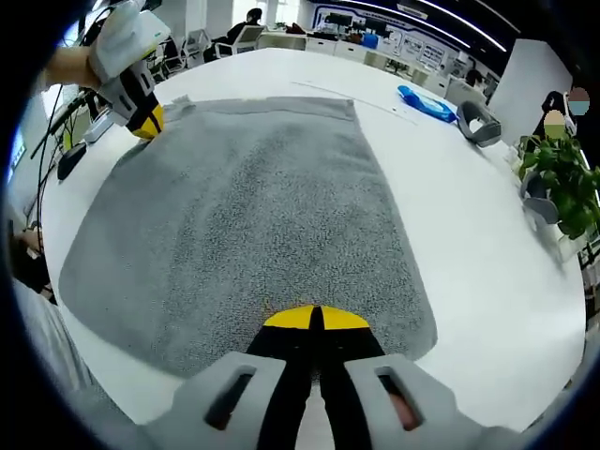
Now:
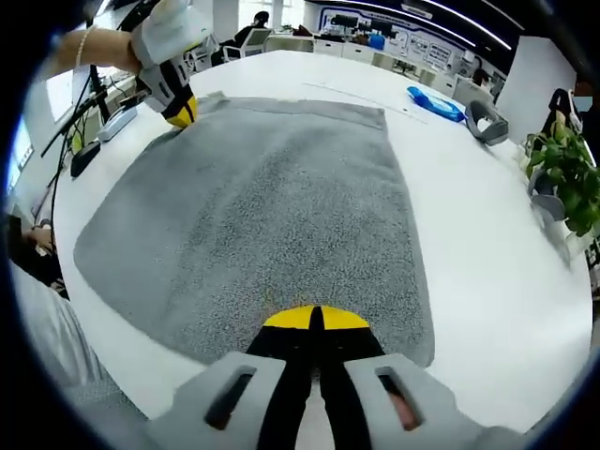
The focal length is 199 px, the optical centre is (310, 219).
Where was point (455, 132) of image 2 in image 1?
[446, 133]
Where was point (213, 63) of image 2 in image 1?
[205, 59]
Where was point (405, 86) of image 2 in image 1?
[396, 85]
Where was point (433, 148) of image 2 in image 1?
[421, 150]
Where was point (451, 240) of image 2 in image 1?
[436, 250]
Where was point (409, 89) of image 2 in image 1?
[399, 88]
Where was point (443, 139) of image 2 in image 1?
[433, 140]
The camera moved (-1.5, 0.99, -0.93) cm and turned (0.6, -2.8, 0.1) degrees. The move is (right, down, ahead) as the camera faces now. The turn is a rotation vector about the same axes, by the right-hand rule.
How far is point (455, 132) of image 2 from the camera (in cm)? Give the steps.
Same point in image 1: (446, 133)
Lens distortion: too large to triangulate
Estimated depth ≈ 34.9 cm
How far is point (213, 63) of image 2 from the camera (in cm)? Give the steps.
Same point in image 1: (205, 59)
Lens distortion: too large to triangulate
Estimated depth ≈ 198.2 cm
